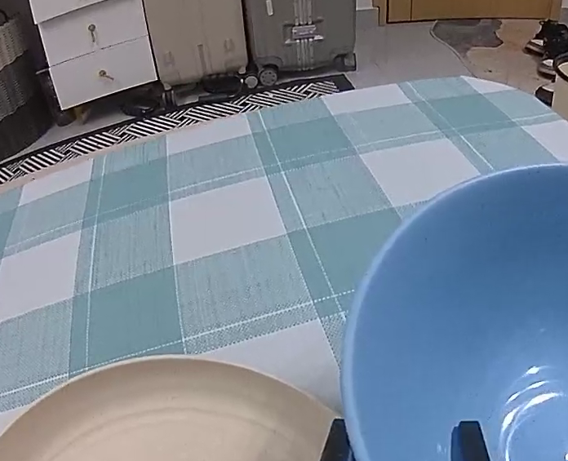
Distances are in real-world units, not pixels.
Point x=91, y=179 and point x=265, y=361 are 33cm apart.
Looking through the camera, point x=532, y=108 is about 52cm away.
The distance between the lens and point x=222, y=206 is 44cm.
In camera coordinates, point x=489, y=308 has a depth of 18cm.
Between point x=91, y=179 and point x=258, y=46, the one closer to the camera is point x=91, y=179.
